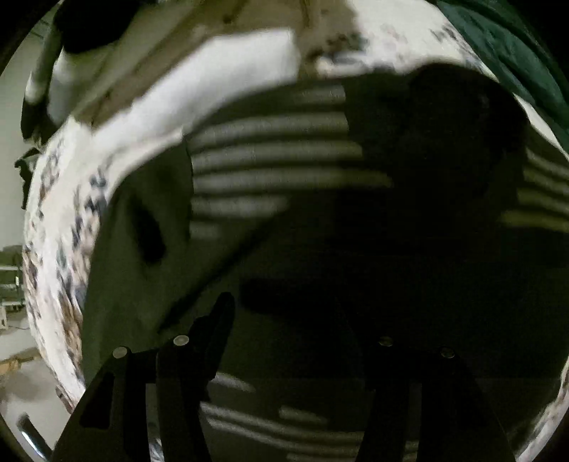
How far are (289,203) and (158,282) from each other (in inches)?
4.83

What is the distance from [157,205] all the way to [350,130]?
0.518ft

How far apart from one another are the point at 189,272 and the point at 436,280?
0.565ft

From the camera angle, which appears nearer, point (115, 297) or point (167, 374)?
point (167, 374)

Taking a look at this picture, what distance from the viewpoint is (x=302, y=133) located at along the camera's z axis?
13.6 cm

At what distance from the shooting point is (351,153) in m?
0.129

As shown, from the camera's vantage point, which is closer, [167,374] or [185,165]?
[167,374]

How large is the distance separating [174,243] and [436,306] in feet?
0.637

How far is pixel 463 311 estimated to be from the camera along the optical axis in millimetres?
102

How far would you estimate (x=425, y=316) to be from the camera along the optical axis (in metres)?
0.111

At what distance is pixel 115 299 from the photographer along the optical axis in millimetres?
164

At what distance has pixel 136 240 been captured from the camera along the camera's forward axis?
16.2 centimetres

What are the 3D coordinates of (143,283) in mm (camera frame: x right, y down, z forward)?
(-117, 34, 163)

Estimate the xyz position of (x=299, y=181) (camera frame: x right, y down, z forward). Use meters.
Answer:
(0.013, -0.040, 0.138)

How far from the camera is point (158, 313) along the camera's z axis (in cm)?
15.9

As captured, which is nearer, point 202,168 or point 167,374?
point 167,374

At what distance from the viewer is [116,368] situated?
5.9 cm

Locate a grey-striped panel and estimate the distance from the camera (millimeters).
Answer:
(270,156), 142 millimeters
